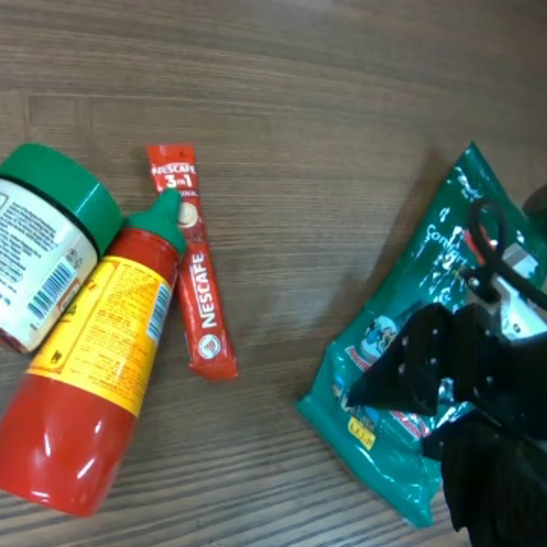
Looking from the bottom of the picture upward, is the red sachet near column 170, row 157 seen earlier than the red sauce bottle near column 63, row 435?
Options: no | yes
no
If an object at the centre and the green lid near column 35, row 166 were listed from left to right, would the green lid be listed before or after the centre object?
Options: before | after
before
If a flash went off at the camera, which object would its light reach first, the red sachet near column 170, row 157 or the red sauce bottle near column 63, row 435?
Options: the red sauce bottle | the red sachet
the red sauce bottle
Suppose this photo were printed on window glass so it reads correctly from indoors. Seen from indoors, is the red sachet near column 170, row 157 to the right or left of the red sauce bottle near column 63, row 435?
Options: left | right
right
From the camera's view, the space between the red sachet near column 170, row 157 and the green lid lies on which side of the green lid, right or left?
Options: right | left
right
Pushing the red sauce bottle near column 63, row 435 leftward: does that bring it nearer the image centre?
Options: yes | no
no
